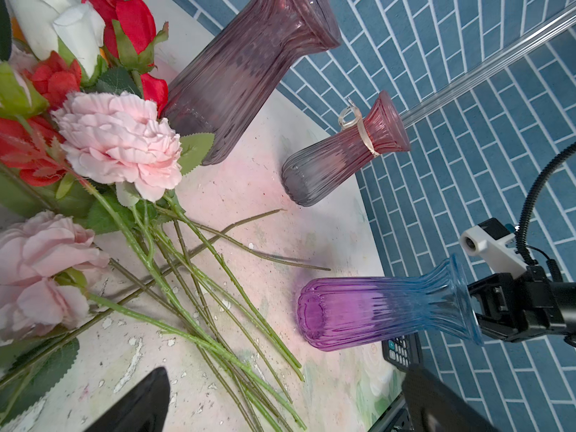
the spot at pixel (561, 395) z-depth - 20.5 in
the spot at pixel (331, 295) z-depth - 13.8 in
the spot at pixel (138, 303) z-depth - 8.8 in
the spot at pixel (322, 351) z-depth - 15.5 in
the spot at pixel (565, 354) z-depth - 20.8 in
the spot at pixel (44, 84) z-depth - 6.6 in
